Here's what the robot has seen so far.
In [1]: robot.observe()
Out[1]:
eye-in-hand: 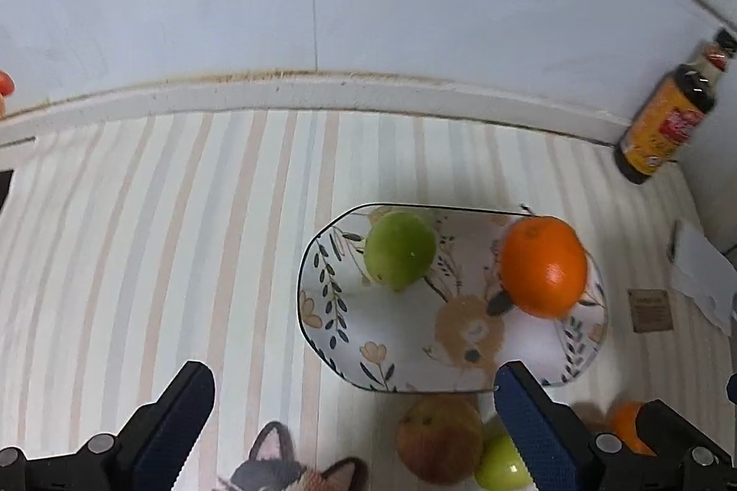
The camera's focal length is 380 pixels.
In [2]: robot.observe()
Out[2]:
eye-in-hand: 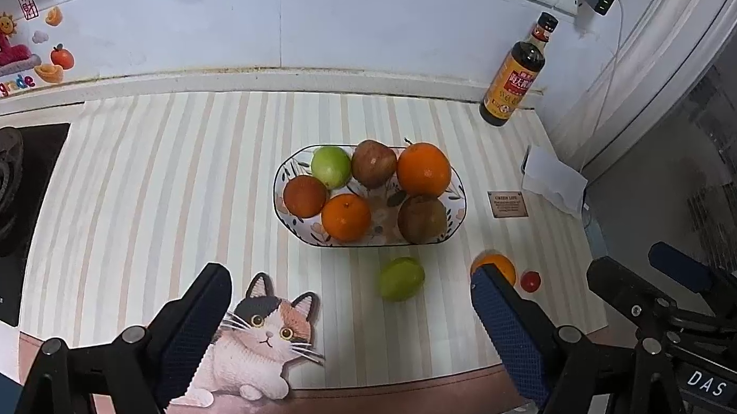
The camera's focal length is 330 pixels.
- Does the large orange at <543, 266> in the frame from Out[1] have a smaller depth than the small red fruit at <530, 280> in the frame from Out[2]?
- Yes.
